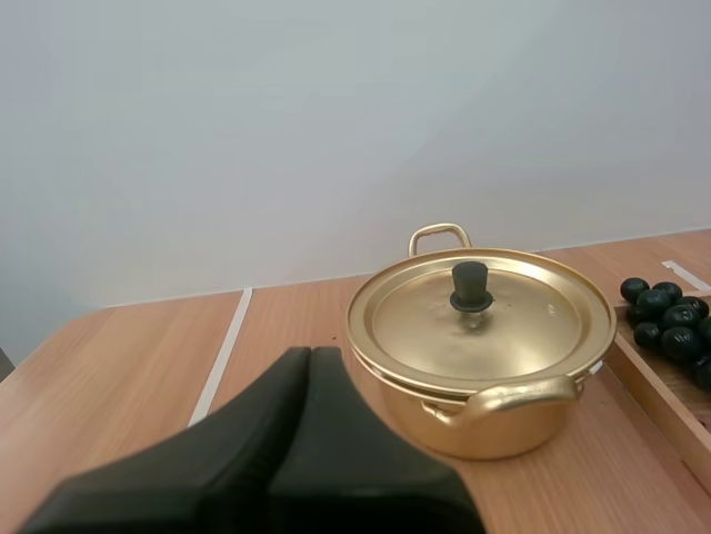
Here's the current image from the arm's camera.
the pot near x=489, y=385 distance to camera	21.0 centimeters
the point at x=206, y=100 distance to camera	40.3 centimeters
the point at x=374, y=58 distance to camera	39.0 centimeters
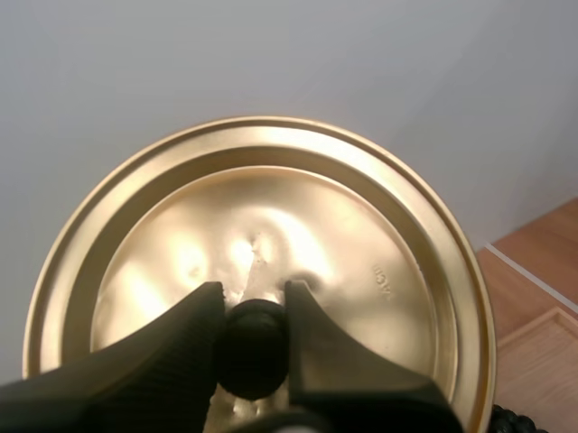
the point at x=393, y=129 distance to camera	39.0 centimeters
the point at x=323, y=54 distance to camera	30.1 centimeters
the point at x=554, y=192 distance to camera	65.2 centimeters
